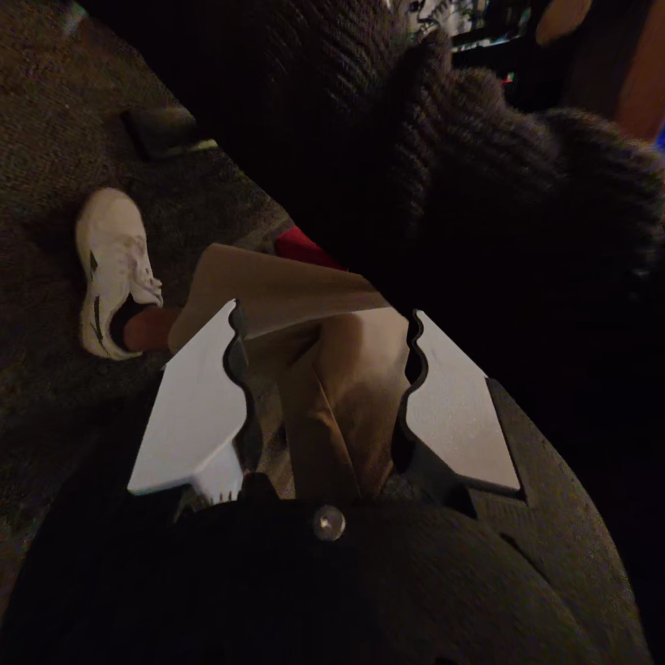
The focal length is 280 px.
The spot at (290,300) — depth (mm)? 214mm.
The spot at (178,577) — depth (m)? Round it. 0.04m.
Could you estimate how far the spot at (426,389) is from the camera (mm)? 84mm.
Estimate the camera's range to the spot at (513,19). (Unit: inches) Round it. 58in.
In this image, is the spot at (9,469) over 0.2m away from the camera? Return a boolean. True
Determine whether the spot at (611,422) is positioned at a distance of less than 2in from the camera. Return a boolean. False
